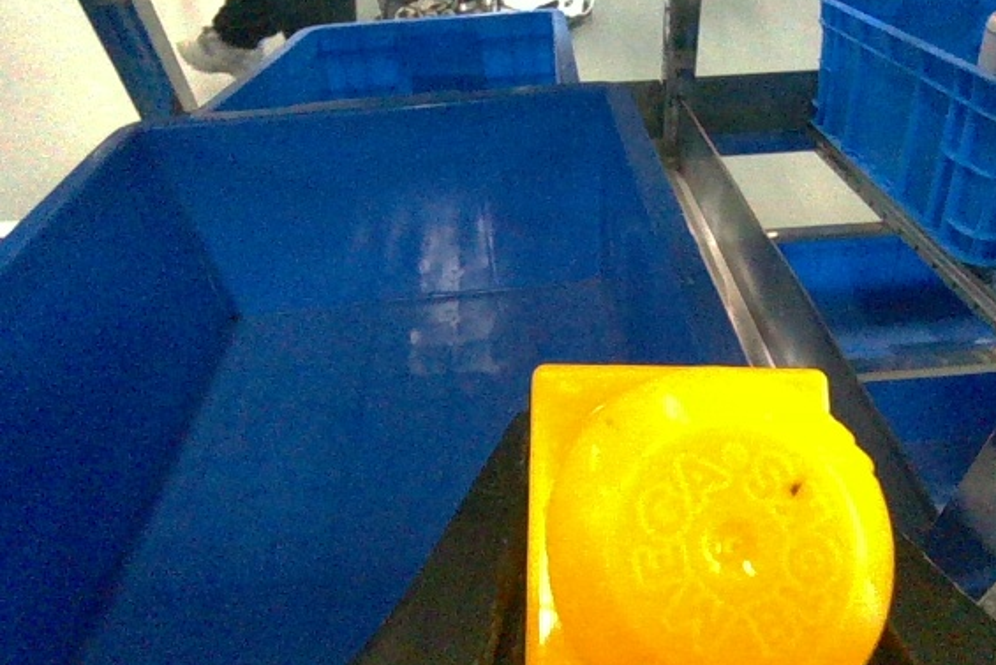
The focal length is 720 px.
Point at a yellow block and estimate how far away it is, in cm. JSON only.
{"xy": [706, 521], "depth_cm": 6.2}
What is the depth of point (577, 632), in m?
0.06
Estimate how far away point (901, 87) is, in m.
0.70
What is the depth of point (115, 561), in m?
0.40
